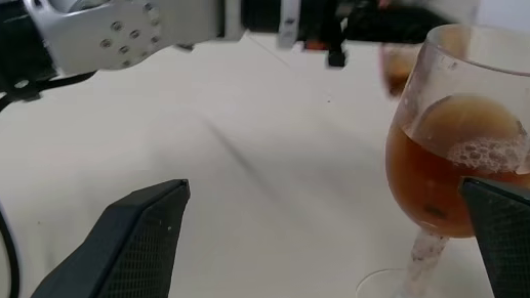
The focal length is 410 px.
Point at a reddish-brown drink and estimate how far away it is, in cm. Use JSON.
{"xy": [466, 135], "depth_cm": 15.9}
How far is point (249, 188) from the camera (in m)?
0.351
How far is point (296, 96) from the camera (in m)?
0.494
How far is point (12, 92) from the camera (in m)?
0.236
